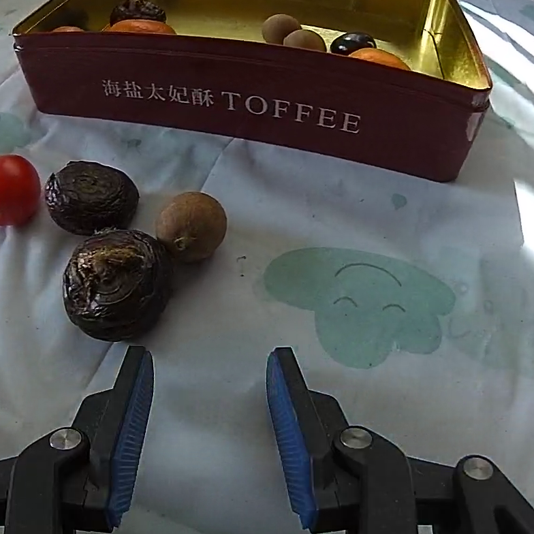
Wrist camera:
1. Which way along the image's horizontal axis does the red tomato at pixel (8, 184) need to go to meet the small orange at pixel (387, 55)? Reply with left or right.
Right.
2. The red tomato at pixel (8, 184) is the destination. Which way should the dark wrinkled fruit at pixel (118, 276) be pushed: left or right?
Left.
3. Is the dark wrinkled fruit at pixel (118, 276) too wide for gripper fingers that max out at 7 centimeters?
No.
